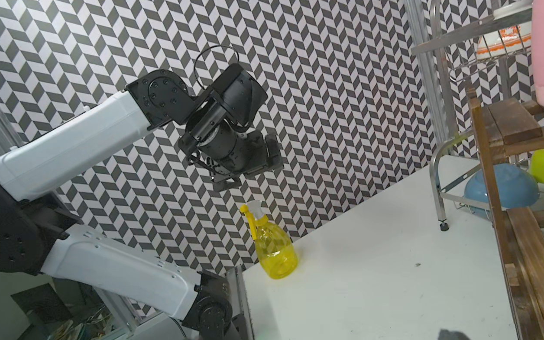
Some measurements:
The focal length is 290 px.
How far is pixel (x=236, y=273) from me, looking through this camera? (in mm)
Approx. 717 millimeters.
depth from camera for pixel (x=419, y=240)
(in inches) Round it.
Approx. 21 inches.
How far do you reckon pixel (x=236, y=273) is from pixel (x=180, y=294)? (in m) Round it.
Approx. 0.29 meters.
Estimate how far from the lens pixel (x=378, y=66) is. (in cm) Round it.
Approx. 80 centimeters.
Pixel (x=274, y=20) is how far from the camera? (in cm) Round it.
Approx. 71 centimeters.
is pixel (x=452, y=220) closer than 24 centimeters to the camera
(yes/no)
No.
